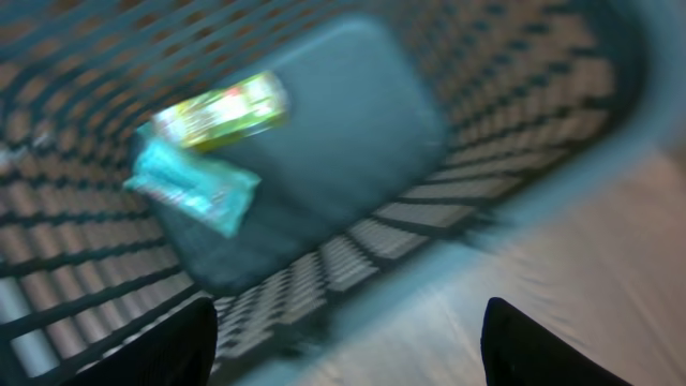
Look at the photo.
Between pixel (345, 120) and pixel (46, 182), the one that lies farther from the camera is pixel (345, 120).
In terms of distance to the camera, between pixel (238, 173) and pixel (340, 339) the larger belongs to pixel (238, 173).
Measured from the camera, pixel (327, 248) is 36.3cm away.
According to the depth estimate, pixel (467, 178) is 29.7cm from the camera.
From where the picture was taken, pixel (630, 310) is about 46.2cm away.
